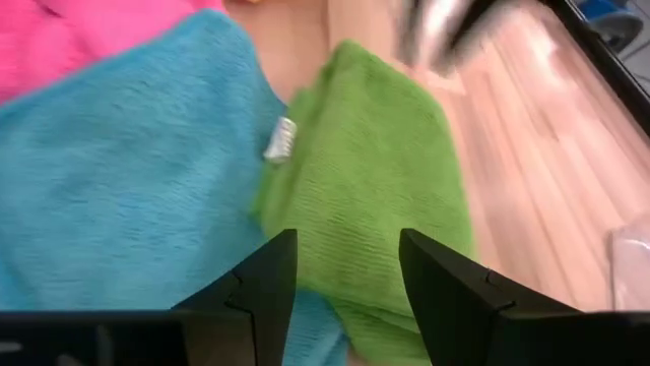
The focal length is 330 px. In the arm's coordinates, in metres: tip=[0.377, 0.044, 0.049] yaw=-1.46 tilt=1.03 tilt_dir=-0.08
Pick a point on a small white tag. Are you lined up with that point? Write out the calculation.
Small white tag: pixel (279, 140)
Spot straight below the gripper: (330, 268)
Gap right in the picture ≈ -0.024 m
Gap up in the picture ≈ 0.069 m
Picture right, in the arm's axes = (cos(yaw), sin(yaw)) = (cos(-1.46), sin(-1.46)) = (0.111, -0.994)
Picture up, in the arm's axes = (-sin(yaw), cos(yaw)) = (0.994, 0.111)
Move = gap right × picture right + gap up × picture up = -0.024 × (0.111, -0.994) + 0.069 × (0.994, 0.111) = (0.066, 0.032) m
New position = tip + move = (0.377, 0.044) + (0.066, 0.032) = (0.443, 0.076) m
Length of the move = √(0.066² + 0.032²) = 0.073 m
Lined up (within 0.02 m)? 0.073 ≥ 0.02, so no
